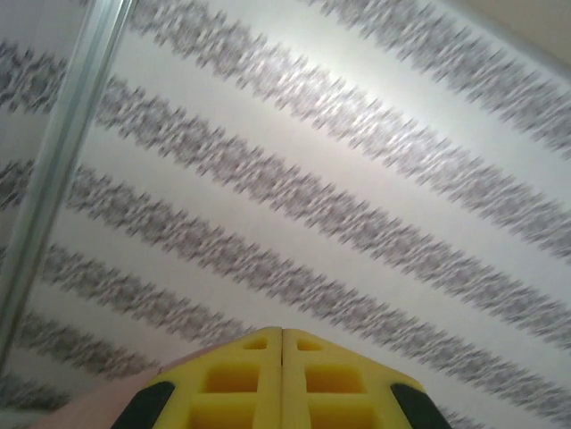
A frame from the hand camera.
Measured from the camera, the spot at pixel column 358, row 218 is 54cm away.
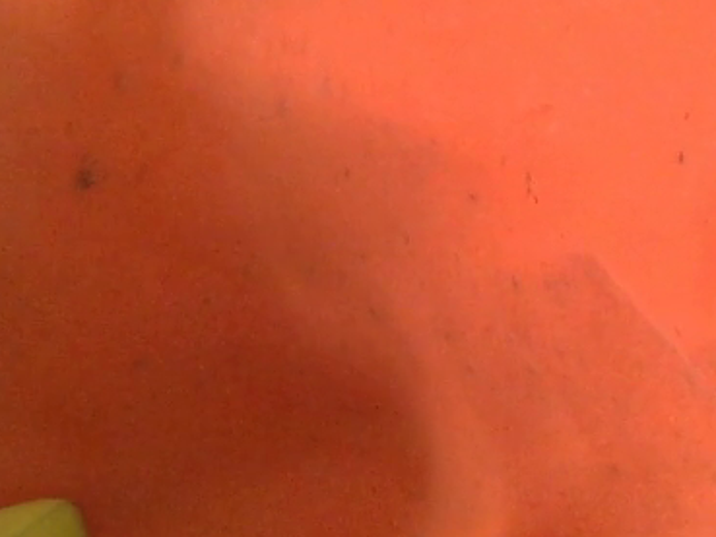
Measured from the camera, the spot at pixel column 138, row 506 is 11cm away.
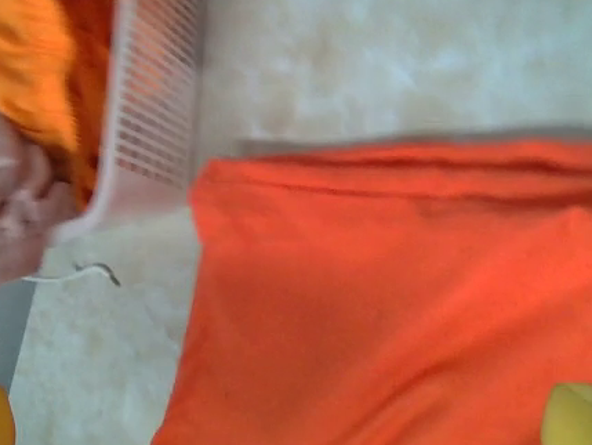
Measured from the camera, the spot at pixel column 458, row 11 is 34cm away.
